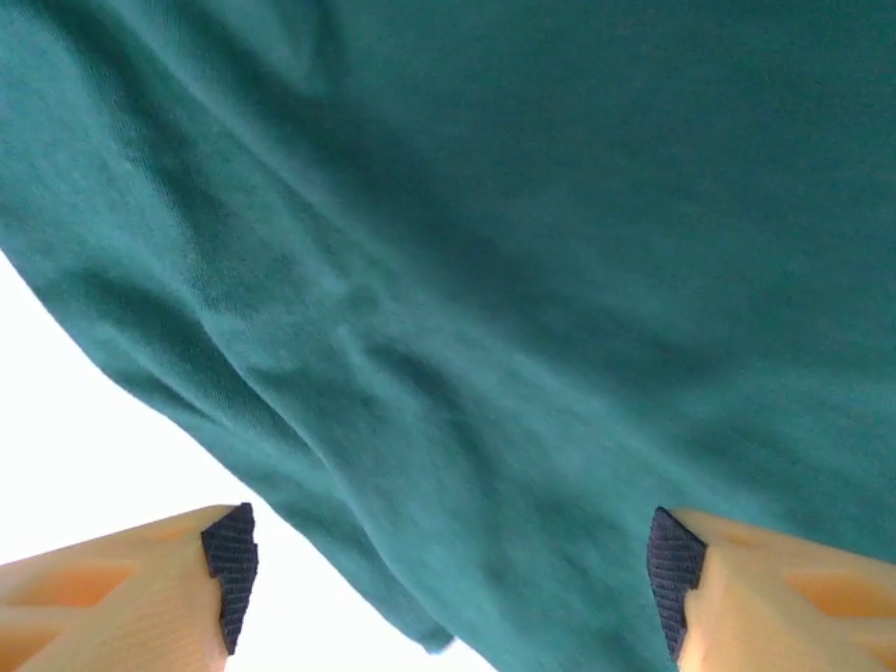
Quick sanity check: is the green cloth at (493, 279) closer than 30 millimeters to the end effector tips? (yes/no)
no
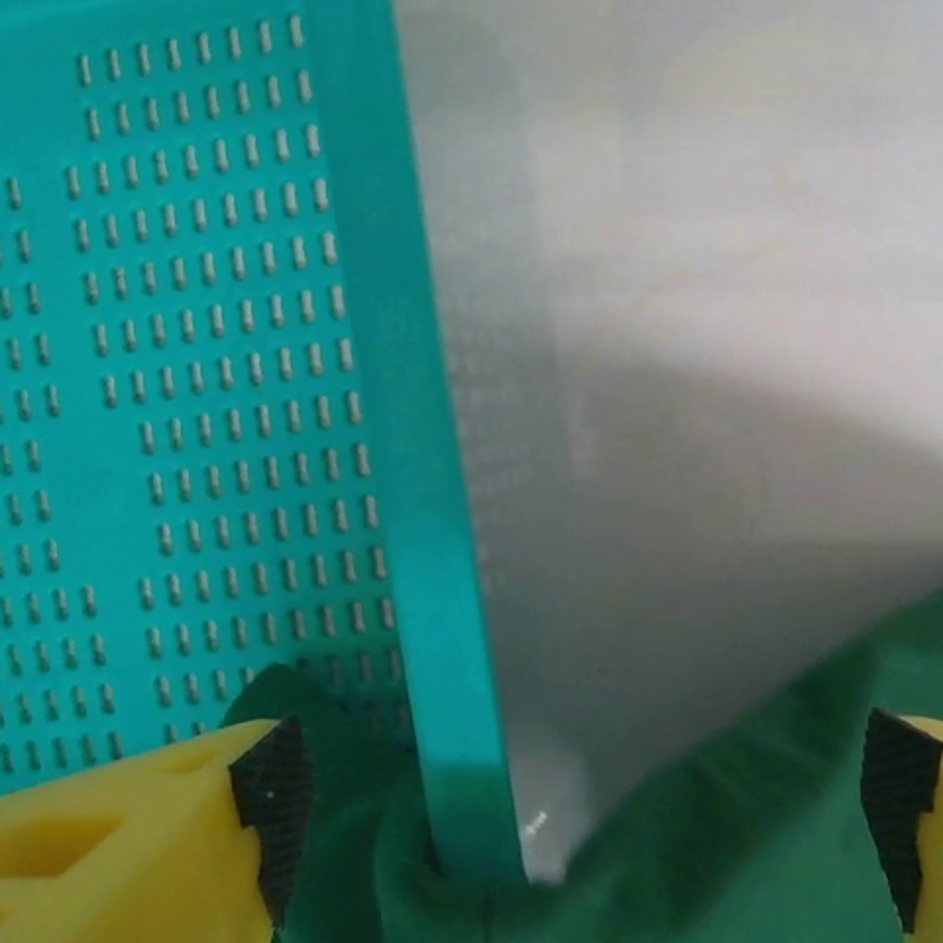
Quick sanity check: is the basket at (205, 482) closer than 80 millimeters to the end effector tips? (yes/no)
no
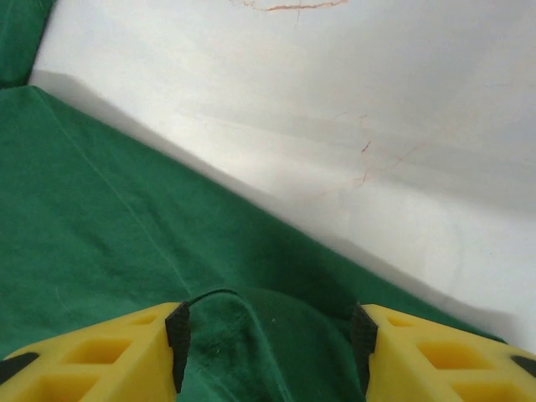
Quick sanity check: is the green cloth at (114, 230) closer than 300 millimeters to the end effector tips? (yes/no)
yes
